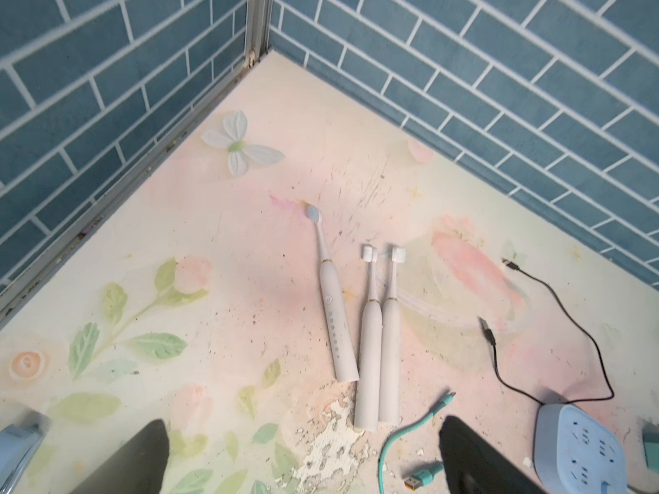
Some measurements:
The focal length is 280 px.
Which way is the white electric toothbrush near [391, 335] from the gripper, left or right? right
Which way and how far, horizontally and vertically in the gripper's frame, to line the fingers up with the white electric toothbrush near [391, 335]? 105 mm right; 134 mm down
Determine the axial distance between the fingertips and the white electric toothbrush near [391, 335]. approximately 200 mm
